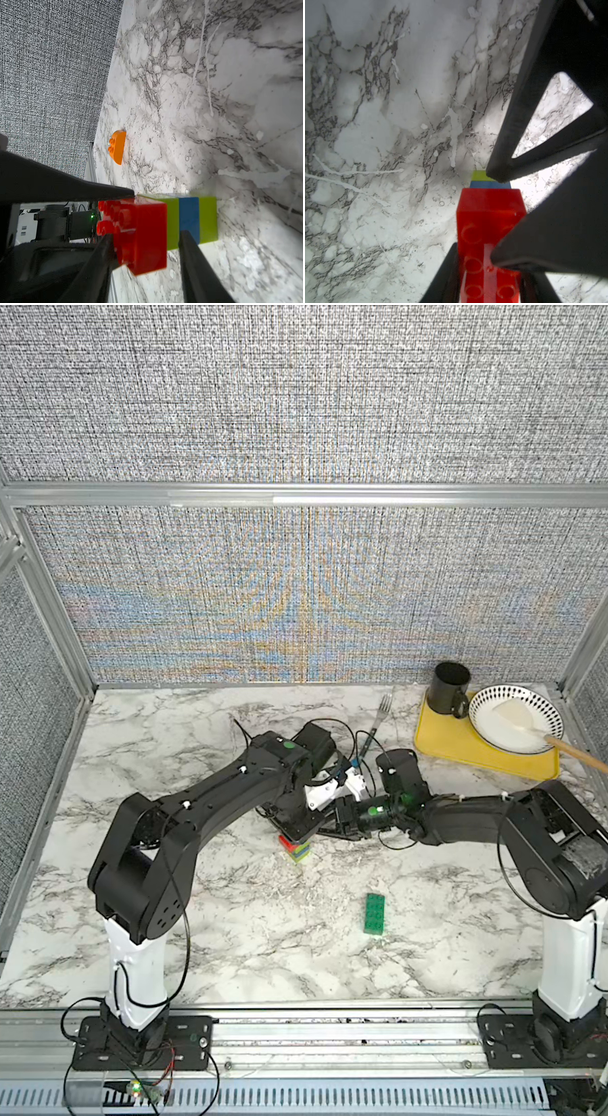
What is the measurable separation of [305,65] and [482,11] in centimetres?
12.6

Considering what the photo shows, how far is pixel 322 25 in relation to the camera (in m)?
0.128

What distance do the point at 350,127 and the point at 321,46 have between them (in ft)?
0.169

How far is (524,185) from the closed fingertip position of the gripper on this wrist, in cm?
7.1

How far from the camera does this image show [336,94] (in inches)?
5.60

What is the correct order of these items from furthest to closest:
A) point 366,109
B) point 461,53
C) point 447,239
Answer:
point 447,239, point 366,109, point 461,53

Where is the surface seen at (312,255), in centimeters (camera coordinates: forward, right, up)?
(20.1, -14.3, -10.0)

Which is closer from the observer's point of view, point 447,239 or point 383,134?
point 383,134

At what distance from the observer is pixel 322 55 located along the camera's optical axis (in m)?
0.135

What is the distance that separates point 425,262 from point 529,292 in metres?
0.151

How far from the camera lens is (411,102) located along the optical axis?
0.442 ft

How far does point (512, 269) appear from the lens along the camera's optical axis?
52mm

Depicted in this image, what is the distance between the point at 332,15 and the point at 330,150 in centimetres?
9.0

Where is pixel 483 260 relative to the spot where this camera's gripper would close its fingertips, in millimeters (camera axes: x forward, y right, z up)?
(-19, -6, 7)

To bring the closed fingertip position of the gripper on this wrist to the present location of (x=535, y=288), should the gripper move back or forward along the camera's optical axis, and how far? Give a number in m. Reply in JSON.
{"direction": "back", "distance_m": 0.035}

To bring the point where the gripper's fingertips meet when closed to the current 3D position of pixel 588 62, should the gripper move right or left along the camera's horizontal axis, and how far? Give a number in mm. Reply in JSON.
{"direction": "right", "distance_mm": 26}

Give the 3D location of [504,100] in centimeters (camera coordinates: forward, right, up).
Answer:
(12.3, 3.7, 3.6)

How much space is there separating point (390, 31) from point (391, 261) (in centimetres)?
19.7

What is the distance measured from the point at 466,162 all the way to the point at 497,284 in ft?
0.279

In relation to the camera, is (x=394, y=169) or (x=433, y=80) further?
(x=394, y=169)

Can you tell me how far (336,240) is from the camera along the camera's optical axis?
0.190 meters

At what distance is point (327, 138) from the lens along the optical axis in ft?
0.509

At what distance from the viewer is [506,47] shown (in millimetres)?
113

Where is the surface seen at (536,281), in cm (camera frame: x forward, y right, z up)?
(6.0, 3.1, -4.7)

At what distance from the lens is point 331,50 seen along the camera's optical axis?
5.22 inches

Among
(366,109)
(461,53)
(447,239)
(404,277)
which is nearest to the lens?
(461,53)

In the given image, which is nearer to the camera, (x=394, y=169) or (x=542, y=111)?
(x=542, y=111)
